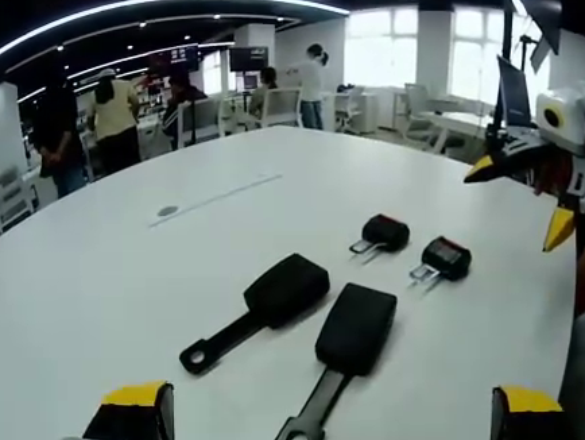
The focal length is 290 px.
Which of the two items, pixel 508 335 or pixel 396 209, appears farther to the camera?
pixel 396 209

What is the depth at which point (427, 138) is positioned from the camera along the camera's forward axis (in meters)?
2.222

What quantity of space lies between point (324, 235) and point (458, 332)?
0.215 metres

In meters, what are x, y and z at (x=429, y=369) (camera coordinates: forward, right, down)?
(0.190, 0.110, 0.121)

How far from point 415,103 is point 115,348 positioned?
286.6 centimetres

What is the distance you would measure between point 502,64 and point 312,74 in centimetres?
326.3

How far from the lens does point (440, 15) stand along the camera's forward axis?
312.2cm

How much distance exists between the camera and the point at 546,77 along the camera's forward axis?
2109mm

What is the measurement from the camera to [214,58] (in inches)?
215.46

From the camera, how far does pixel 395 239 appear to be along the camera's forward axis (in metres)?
0.334

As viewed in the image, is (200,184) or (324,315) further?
(200,184)

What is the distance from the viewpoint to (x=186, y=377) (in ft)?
0.674

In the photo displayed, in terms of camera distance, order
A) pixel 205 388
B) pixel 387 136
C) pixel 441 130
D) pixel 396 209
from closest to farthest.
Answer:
pixel 205 388 → pixel 396 209 → pixel 441 130 → pixel 387 136

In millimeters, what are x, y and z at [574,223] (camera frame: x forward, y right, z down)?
(169, 262, -6)

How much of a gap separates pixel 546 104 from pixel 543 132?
4.4 centimetres

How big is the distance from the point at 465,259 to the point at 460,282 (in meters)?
0.028

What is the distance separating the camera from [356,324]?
0.208m

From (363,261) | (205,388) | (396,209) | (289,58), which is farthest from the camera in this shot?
(289,58)

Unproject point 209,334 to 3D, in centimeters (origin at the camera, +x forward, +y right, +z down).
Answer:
(24.7, -8.1, 10.5)

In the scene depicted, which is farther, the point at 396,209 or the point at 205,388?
the point at 396,209

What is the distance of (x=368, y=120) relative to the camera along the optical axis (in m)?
4.313

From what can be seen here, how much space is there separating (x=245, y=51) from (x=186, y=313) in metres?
3.862

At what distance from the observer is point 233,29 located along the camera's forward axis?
5.209m
